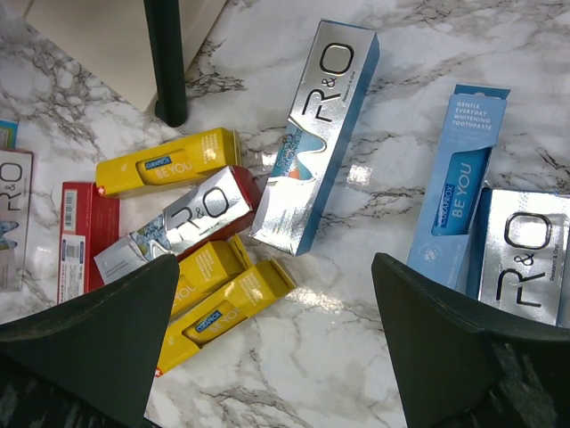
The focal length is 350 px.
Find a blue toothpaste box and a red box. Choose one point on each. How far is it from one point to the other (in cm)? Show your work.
Blue toothpaste box: at (476, 111), depth ≈ 24.4 cm
Red box: at (90, 214), depth ≈ 36.7 cm
Difference in the image plane ≈ 34.9 cm
Depth difference = 36.7 - 24.4 = 12.3 cm
Total distance = sqrt(difference in the image plane^2 + depth difference^2) = sqrt(34.9^2 + 12.3^2) = 37.0 cm
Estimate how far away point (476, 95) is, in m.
0.244
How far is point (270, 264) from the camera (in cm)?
32.3
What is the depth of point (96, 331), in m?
0.086
